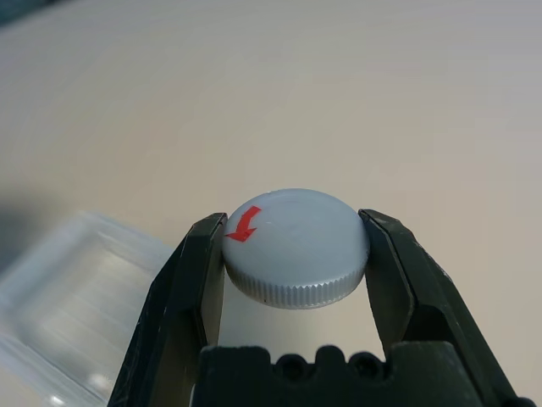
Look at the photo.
To pick up the medicine, how wide is it across? Reply in plain English.
From the image, the width of the medicine is estimated at 1.9 in.
Depth reading at the medicine? Reply in plain English.
In this image, the depth of the medicine is roughly 4.4 in.
